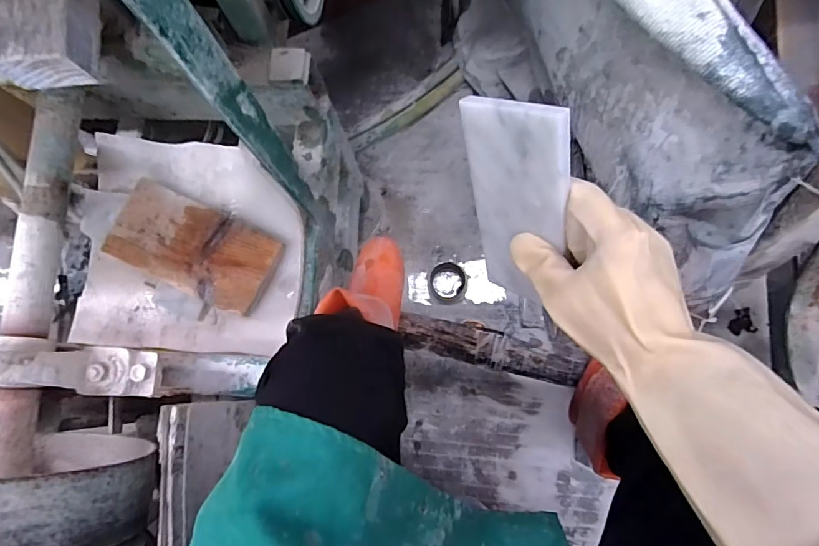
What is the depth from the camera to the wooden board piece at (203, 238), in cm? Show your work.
Edges: (120, 210), (269, 283)
Actual span parallel to the image plane ≈ 24.3 cm
Apparent span = √((269 − 120)² + (283 − 210)²) = 166 px
Focal length ≈ 470 px
Distance from the camera = focal length × actual span ÷ apparent span = 470 × 24.3 ÷ 166 = 68.8 cm
